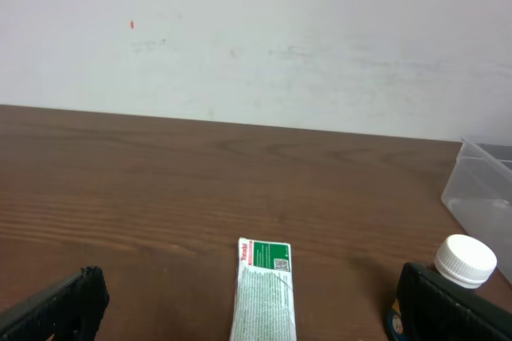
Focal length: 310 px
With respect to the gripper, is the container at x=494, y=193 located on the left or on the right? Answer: Right
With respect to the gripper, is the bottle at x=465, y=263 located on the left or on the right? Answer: Right
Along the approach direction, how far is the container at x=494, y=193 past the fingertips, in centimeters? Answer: Approx. 23.0 centimeters
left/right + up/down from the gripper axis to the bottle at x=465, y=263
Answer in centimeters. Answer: Right: 13.9 centimeters, down: 6.5 centimeters
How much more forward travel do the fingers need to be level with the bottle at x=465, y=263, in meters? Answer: Approx. 0.077 meters
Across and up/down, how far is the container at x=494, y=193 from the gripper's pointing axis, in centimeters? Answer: Right: 28.3 centimeters, down: 10.3 centimeters
